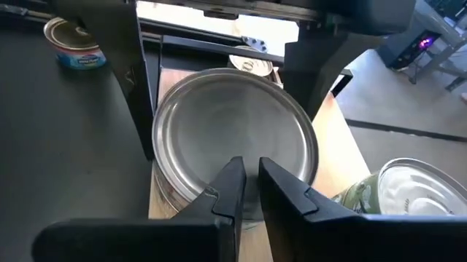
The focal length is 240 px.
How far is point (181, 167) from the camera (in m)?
0.104
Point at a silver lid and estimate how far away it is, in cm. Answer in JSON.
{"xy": [228, 115], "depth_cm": 12.2}
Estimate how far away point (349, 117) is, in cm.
181.4
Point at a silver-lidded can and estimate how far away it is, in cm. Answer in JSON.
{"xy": [257, 66], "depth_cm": 43.9}
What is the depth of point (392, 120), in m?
1.954
